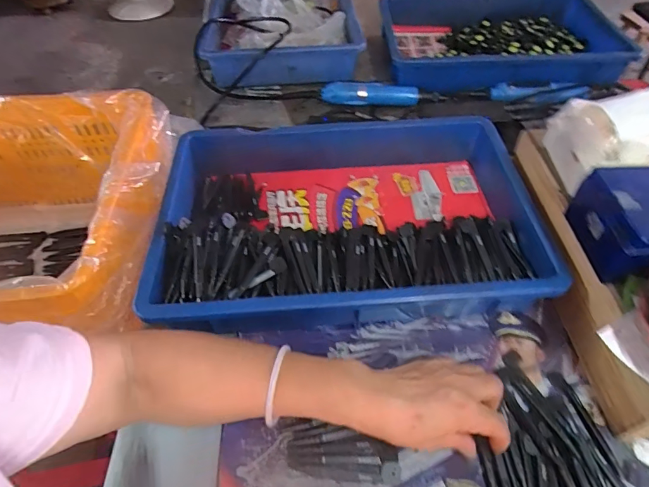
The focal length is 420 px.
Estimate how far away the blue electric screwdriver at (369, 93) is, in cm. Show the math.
Opposite edges: (320, 93), (419, 95)
Actual span across the line of sight ≈ 17.5 cm
Span in pixels = sqrt((419 - 320)^2 + (95 - 93)^2) = 99 px
Distance from the camera = focal length * actual span / span in pixels = 420 * 17.5 / 99 = 74.2 cm
